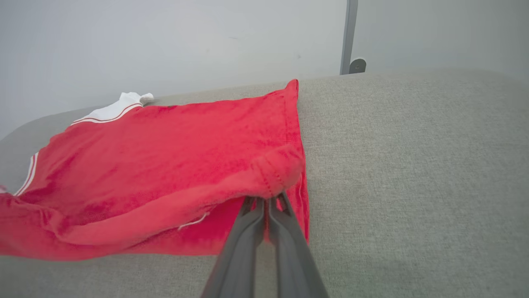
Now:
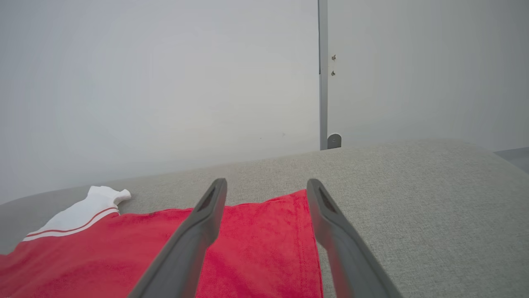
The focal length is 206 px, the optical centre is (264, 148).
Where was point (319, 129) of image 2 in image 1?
[341, 51]
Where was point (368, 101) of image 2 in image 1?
[406, 18]
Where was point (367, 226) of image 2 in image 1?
[370, 154]
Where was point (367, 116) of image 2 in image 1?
[400, 37]
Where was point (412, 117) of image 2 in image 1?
[454, 43]
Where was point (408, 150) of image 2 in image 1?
[438, 79]
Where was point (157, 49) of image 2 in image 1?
out of view
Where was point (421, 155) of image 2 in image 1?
[451, 85]
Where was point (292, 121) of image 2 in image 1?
[311, 39]
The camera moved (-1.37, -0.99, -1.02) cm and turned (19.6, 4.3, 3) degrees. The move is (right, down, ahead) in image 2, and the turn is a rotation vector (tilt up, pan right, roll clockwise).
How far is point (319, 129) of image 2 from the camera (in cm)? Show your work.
Same point in image 1: (341, 51)
Lens distortion: small
Corrected for the turn = (341, 51) rotated by (-19.6, -4.3, -3) degrees = (315, 126)
Shift in x = 315 − 319 = -4 px, too small to triangulate
Estimated depth ≈ 56.5 cm
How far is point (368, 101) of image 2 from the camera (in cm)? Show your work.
Same point in image 1: (406, 18)
Lens distortion: small
Corrected for the turn = (406, 18) rotated by (-19.6, -4.3, -3) degrees = (363, 100)
Shift in x = 363 − 368 = -5 px, too small to triangulate
Estimated depth ≈ 56.7 cm
